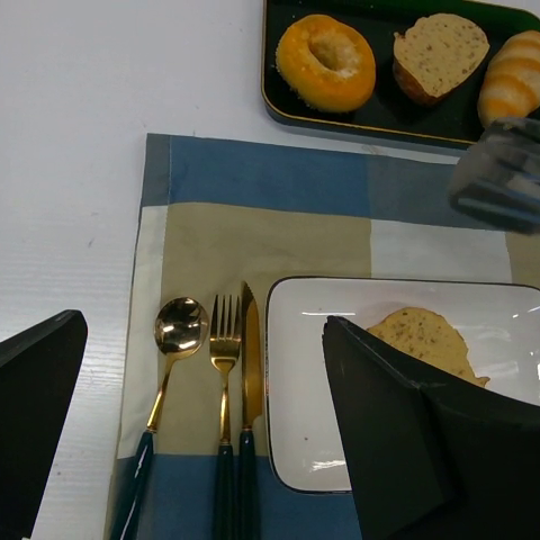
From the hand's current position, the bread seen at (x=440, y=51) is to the right.
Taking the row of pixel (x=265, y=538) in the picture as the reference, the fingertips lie above it.
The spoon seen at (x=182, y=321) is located 19.1 cm from the end effector's fingertips.
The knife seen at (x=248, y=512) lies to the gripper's right.
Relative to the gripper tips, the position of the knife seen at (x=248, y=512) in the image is lower.
